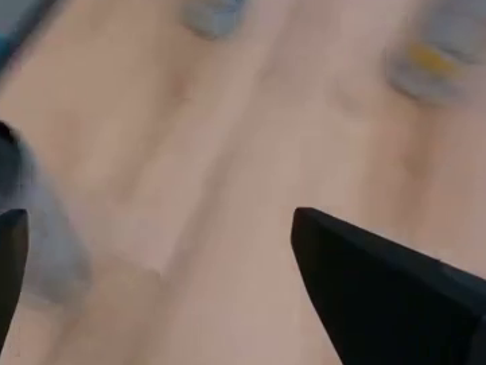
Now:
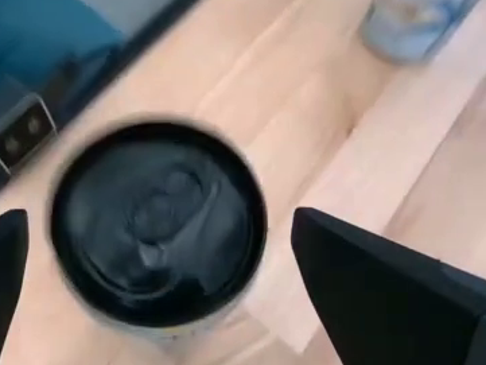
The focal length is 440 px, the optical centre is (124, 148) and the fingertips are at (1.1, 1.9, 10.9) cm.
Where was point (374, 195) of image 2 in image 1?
[203, 144]
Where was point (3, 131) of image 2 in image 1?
out of view
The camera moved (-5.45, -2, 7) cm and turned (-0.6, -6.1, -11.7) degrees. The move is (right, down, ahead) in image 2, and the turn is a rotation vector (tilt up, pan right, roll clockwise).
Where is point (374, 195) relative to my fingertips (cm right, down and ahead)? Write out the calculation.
Same point in image 1: (203, 144)
Lens distortion: small
With the camera's turn undone = (203, 144) rotated by (0.6, 6.1, 11.7) degrees = (252, 161)
Disparity in x = 252 - 374 = -122 px
Pixels from centre = 252 - 124 = 128 px
Depth = (focal length · move right - pixels from centre · move ahead) / disparity = (440 · (-5.45) - 128 · 7) / (-122) = (-2398 - 896) / (-122) = -3294 / (-122) = 27.0 cm
Right of the camera ≈ 15.5 cm
Down from the camera ≈ 3.0 cm
Offset = (right, down, depth) - fingertips = (15.5, 3.0, 27.0) - (1.1, 1.9, 10.9) = (14.4, 1.1, 16.1) cm
Between the fingers? no
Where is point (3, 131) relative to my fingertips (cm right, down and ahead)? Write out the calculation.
Same point in image 1: out of view, so can't triangulate
Depth ≈ 25.2 cm
Right of the camera = (x - centre x) · depth / focal length = (3 - 124) · 25.2 / 440 = -6.9 cm
Down from the camera = (y - centre y) · depth / focal length = (131 - 148) · 25.2 / 440 = -1.0 cm
Offset = (right, down, depth) - fingertips = (-6.9, -1.0, 25.2) - (1.1, 1.9, 10.9) = (-8.0, -2.9, 14.3) cm
Between the fingers? no
